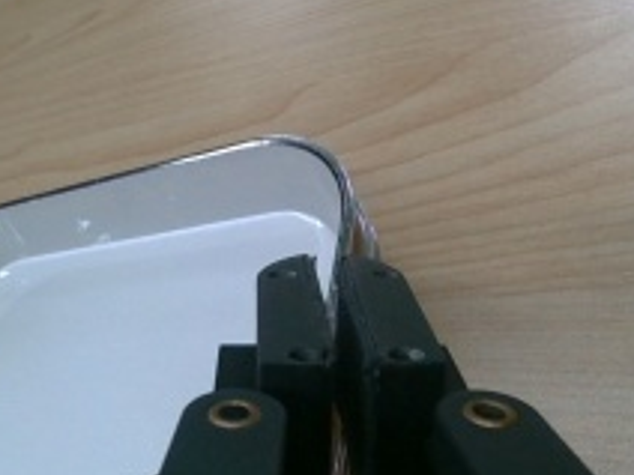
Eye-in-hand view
range to the spot at pixel (148,156) = 23.0 cm
farther target (the spot at pixel (614,213), the spot at pixel (228,404)) = the spot at pixel (614,213)
camera-to-spot at pixel (213,279) distance = 17.1 cm
more remote of the spot at pixel (369,345) and the spot at pixel (611,19) = the spot at pixel (611,19)
the tray near (88,348) camera range = 17.4 cm
the spot at pixel (207,183) distance from viewpoint = 17.4 cm
